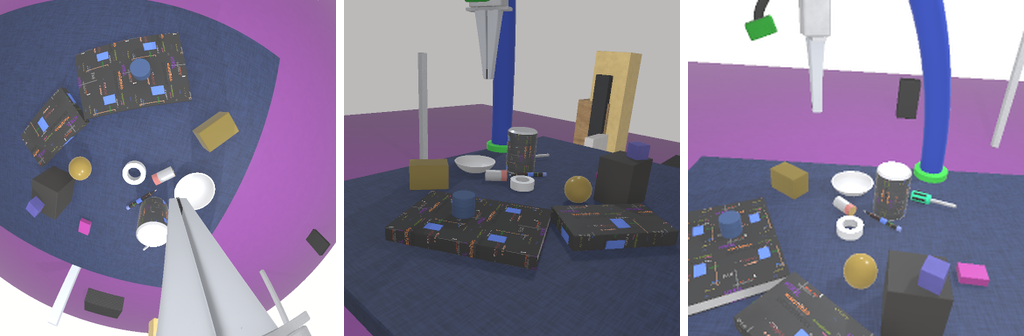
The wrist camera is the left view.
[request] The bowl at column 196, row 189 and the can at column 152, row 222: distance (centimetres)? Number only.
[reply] 15.1
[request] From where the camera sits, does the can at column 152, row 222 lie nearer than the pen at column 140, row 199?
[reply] Yes
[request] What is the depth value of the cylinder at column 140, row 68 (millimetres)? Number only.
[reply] 258
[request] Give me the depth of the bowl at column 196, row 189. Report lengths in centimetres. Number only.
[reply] 40.7
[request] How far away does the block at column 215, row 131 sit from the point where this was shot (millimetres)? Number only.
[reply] 311
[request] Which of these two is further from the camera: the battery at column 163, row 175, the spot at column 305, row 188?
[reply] spot at column 305, row 188
